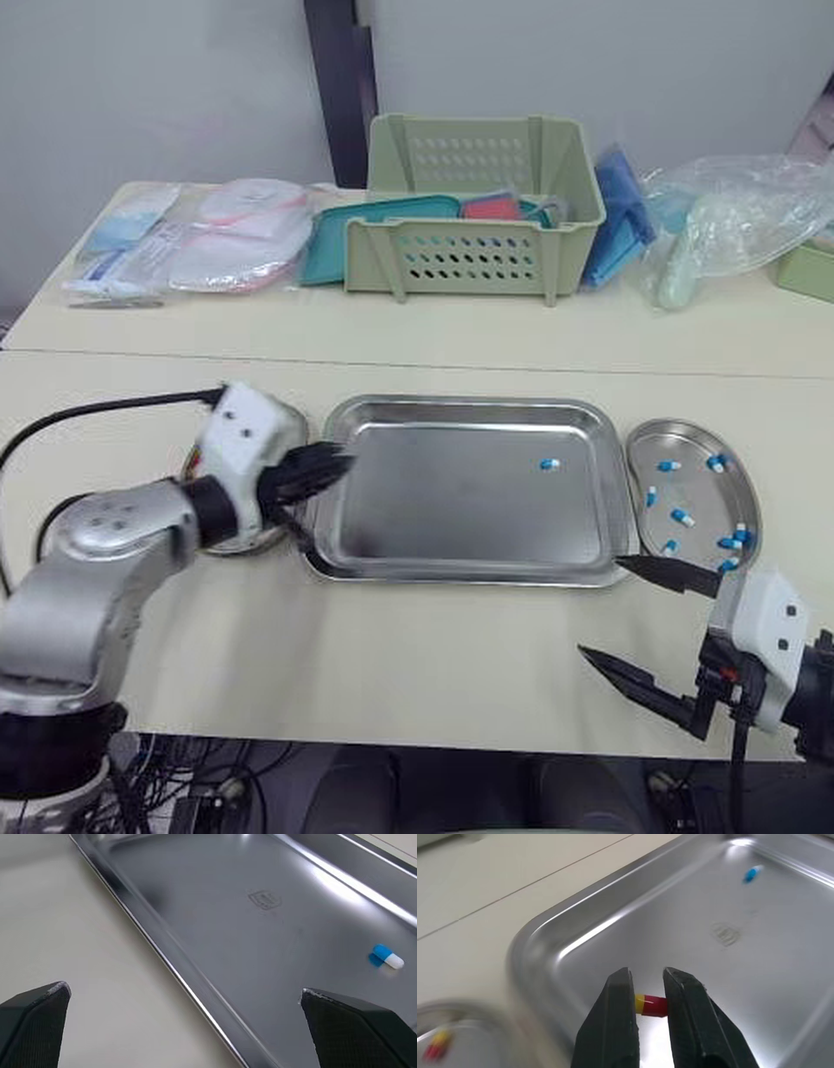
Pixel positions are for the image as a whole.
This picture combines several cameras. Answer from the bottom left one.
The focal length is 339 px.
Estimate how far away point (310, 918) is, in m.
0.24
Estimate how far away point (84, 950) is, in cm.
22.0
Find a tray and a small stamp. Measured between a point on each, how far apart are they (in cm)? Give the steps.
Tray: pixel (169, 860), depth ≈ 28.9 cm
Small stamp: pixel (264, 899), depth ≈ 25.6 cm
Difference across the image ≈ 8.2 cm
Depth difference = 28.9 - 25.6 = 3.3 cm
Distance = √(difference across the image² + depth difference²) = √(8.2² + 3.3²) = 8.8 cm
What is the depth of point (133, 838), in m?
0.31
